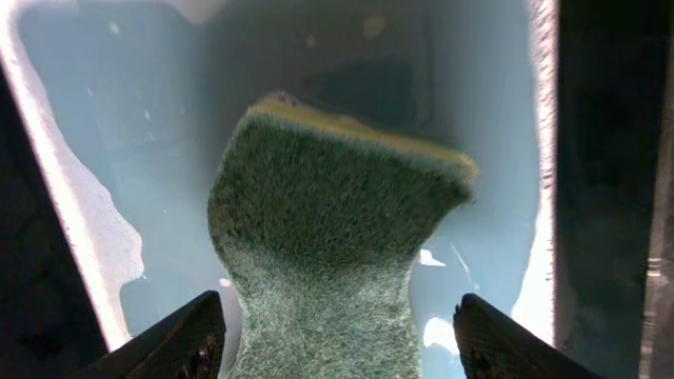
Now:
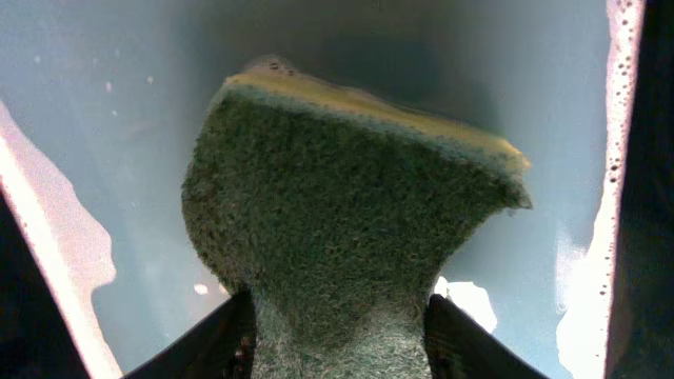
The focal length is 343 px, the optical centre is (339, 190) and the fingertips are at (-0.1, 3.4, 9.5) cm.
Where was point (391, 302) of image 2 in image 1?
[377, 283]
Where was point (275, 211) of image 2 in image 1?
[285, 210]
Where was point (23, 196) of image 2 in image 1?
[68, 204]
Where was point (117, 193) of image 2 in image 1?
[148, 200]
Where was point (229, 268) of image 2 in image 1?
[240, 262]
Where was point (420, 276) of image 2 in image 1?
[398, 261]
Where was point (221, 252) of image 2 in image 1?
[236, 246]
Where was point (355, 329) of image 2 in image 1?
[348, 305]
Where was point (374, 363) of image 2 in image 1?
[364, 338]
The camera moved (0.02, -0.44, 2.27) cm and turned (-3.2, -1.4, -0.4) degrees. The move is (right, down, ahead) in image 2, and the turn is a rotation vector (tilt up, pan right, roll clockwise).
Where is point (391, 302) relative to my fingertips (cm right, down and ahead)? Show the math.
In image 1: (377, 283)
Lens distortion: small
Corrected for the turn = (377, 283) rotated by (3.2, 1.4, 0.4) degrees = (384, 263)
Shift in y = 263 - 302 = -39 px
Pixels from centre = 263 - 190 = 73 px
Depth = (focal length * move down - pixels from centre * move ahead) / shift = (343 * (-0.44) - 73 * 2.27) / (-39) = (-150.92 - 165.71) / (-39) = -316.63 / (-39) = 8.1 cm
Right of the camera = (x - centre x) * depth / focal length = (391 - 339) * 8.1 / 343 = 1.2 cm
Down from the camera = (y - centre y) * depth / focal length = (302 - 190) * 8.1 / 343 = 2.6 cm
From the fingertips = (right, down, depth) - fingertips = (1.2, 2.6, 8.1) - (-0.1, 3.4, 9.5) = (1.3, -0.8, -1.4) cm
If I closed now, would that point be between the fingertips? maybe
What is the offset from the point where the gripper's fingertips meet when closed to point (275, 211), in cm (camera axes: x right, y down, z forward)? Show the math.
In image 1: (285, 210)
Lens distortion: small
Corrected for the turn = (285, 210) rotated by (3.2, 1.4, 0.4) degrees = (294, 190)
Shift in y = 190 - 211 = -21 px
Pixels from centre = 190 - 190 = 0 px
Depth = (focal length * move down - pixels from centre * move ahead) / shift = (343 * (-0.44) - 0 * 2.27) / (-21) = (-150.92 - 0) / (-21) = -150.92 / (-21) = 7.2 cm
Right of the camera = (x - centre x) * depth / focal length = (275 - 339) * 7.2 / 343 = -1.3 cm
Down from the camera = (y - centre y) * depth / focal length = (211 - 190) * 7.2 / 343 = 0.4 cm
From the fingertips = (right, down, depth) - fingertips = (-1.3, 0.4, 7.2) - (-0.1, 3.4, 9.5) = (-1.2, -3.0, -2.3) cm
If I closed now, would that point be between the fingertips? no
